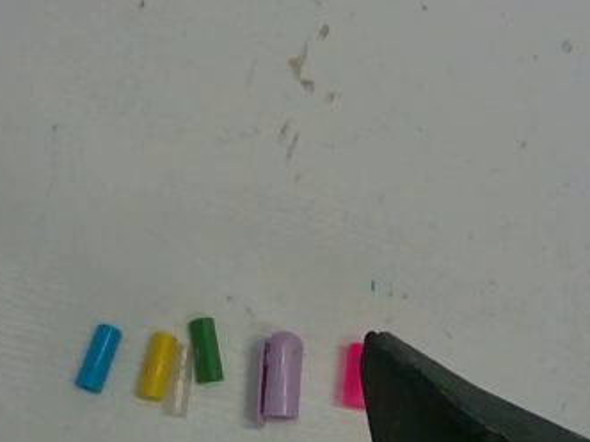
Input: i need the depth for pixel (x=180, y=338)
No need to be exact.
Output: 13 inches
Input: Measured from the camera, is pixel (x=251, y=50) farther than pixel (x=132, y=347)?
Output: Yes
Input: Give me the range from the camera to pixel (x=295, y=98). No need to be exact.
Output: 15 inches
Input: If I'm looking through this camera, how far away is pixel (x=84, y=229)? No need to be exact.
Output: 13 inches
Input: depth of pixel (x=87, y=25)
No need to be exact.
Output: 14 inches
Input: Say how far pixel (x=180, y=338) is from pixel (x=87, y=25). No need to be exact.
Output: 7 inches
